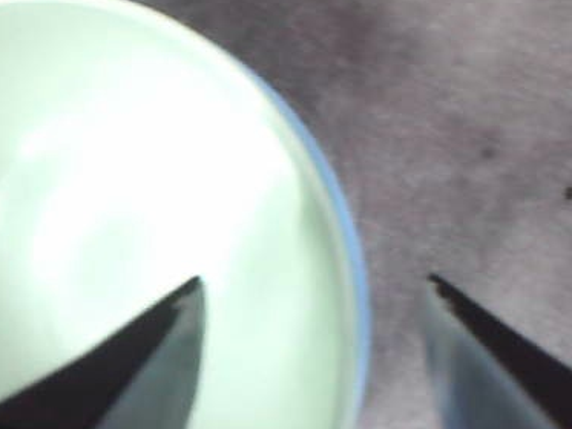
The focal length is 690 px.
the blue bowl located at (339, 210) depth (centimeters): 14.9
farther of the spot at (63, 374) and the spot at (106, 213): spot at (106, 213)
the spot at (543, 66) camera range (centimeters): 18.4
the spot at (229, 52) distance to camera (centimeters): 20.1
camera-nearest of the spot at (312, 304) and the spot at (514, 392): spot at (514, 392)
